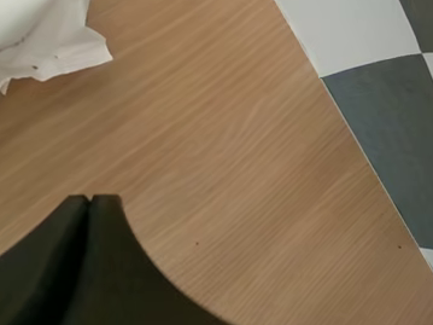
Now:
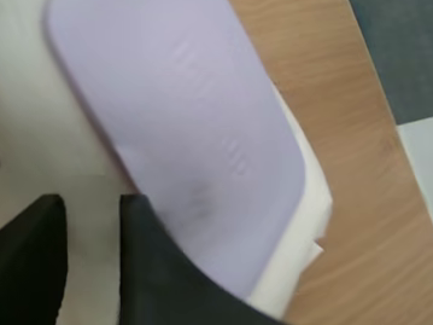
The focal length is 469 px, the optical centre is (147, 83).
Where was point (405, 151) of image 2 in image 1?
out of view
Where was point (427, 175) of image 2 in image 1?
out of view
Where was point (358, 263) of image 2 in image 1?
[184, 20]
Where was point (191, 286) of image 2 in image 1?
on the gripper
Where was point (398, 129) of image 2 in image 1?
out of view
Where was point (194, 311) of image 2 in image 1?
on the gripper
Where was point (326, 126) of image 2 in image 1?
out of view
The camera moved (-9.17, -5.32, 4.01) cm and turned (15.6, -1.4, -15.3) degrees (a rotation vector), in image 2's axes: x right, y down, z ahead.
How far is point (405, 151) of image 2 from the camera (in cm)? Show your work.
Match in image 1: out of view, so can't triangulate
Depth by eye ≈ 31.2 cm
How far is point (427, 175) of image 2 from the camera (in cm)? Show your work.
Match in image 1: out of view, so can't triangulate
Depth by eye ≈ 30.3 cm
